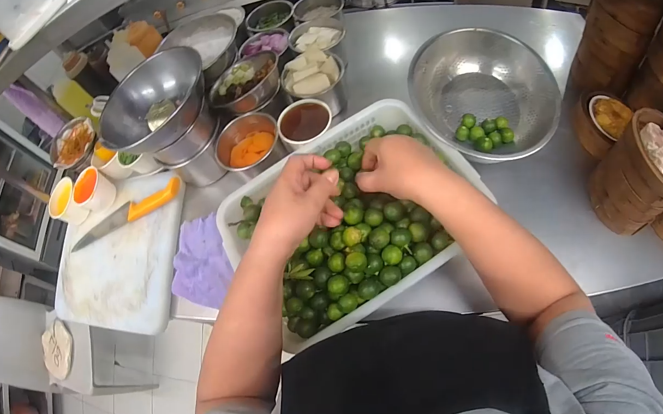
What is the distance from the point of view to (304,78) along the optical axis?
590 mm

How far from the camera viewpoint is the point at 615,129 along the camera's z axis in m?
0.446

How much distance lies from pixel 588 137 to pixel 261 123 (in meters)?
0.633

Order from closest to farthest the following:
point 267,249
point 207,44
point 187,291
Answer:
point 267,249, point 187,291, point 207,44

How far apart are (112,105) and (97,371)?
1744mm

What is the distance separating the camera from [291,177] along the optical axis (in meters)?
0.366

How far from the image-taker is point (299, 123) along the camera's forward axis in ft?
2.245

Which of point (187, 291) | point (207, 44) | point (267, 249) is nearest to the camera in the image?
point (267, 249)

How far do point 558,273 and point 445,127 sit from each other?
32.4 centimetres

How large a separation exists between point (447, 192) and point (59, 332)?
1571 mm

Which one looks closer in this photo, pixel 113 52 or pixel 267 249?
pixel 267 249

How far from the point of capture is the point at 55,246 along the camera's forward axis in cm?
119.8

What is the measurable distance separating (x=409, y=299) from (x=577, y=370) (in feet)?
1.073

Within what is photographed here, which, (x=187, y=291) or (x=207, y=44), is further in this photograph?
(x=207, y=44)

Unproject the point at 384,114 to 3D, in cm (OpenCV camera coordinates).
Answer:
(8.6, -15.0, 52.6)

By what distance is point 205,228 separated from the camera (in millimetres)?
604

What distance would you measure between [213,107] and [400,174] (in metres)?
0.396

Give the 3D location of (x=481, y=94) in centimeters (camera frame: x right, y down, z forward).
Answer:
(27.6, -20.8, 55.1)

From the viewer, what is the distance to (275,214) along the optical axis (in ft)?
1.100

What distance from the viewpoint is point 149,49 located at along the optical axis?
24.04 inches

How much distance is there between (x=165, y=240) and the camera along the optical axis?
0.598m

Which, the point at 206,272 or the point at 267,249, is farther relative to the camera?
the point at 206,272

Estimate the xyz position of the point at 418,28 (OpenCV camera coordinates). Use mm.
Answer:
(463, -945, 1559)
